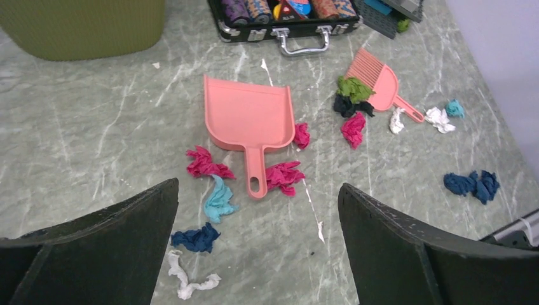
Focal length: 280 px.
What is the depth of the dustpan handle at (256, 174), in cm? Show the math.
Actual size ≈ 7.7 cm
Opposite edges: (254, 147), (258, 199)
Size in pixels = √((258 − 254)² + (199 − 147)²) = 52 px
Depth = focal length × actual size ÷ size in pixels = 280 × 7.7 ÷ 52 = 41.5 cm
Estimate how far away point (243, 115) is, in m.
0.439
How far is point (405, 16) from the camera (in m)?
0.620
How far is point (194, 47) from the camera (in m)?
0.448
